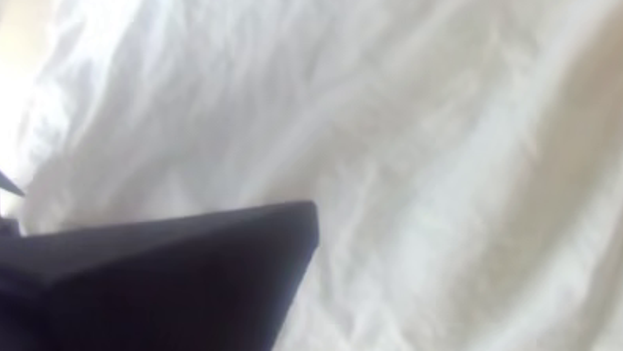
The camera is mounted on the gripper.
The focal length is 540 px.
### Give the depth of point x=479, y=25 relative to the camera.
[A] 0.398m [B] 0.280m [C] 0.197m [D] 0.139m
B

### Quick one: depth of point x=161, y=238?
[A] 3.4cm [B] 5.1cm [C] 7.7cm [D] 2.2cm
C

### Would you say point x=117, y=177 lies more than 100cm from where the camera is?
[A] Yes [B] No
B

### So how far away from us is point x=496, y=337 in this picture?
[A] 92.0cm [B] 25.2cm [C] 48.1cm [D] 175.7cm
B

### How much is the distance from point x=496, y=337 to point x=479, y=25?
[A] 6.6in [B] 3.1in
A

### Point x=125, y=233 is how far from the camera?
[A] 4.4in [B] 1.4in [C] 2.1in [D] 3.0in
D

